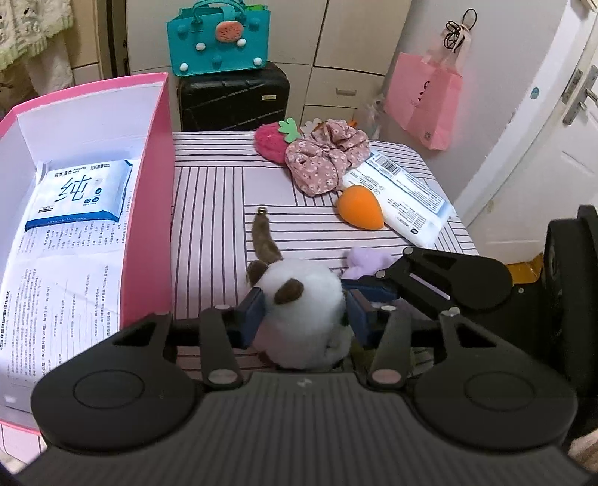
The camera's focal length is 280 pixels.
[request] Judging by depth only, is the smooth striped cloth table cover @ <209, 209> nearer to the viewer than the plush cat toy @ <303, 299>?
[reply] no
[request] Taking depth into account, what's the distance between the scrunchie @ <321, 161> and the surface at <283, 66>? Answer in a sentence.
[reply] Between the scrunchie @ <321, 161> and the surface at <283, 66>, the distance is 85.3 cm.
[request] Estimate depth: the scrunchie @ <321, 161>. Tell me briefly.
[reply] The camera depth at the scrunchie @ <321, 161> is 29.6 cm.
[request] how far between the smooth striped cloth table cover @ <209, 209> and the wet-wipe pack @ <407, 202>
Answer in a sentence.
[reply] The smooth striped cloth table cover @ <209, 209> and the wet-wipe pack @ <407, 202> sit about 21.7 cm from each other.
